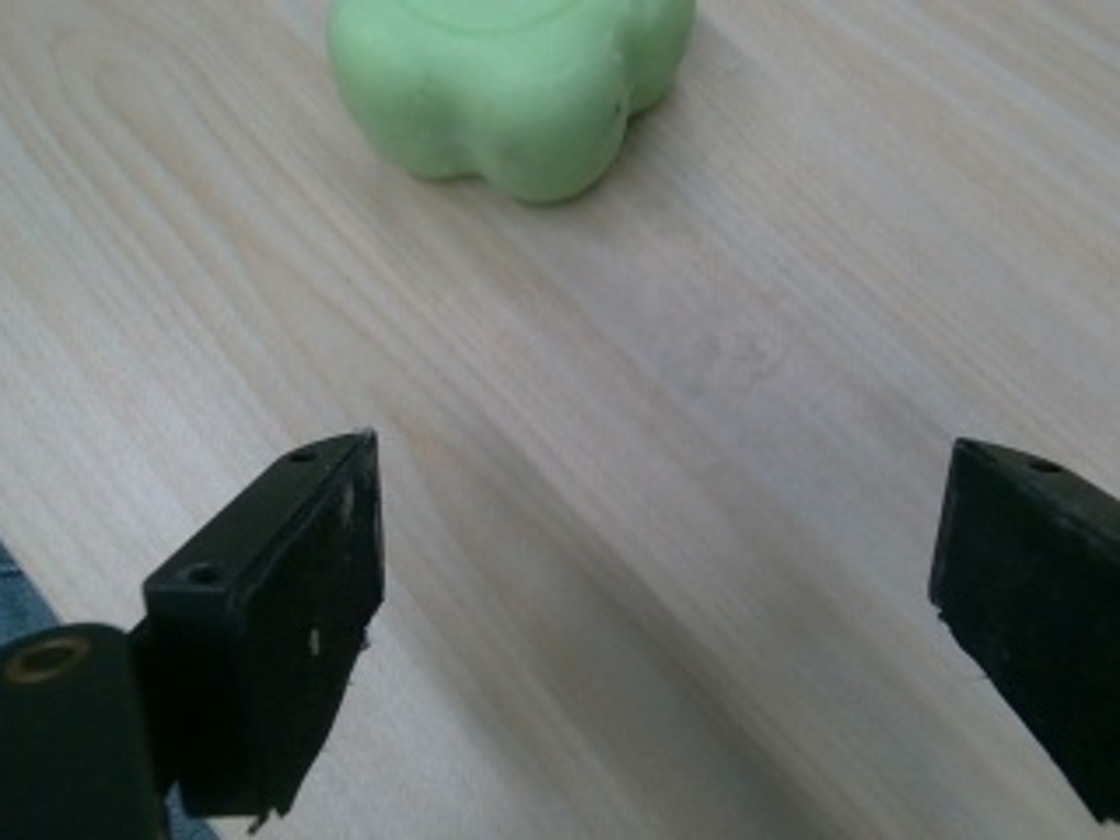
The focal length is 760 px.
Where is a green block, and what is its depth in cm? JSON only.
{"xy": [519, 82], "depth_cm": 11.9}
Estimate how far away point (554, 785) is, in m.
0.13
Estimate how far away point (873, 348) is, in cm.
14.5
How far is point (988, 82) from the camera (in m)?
0.16
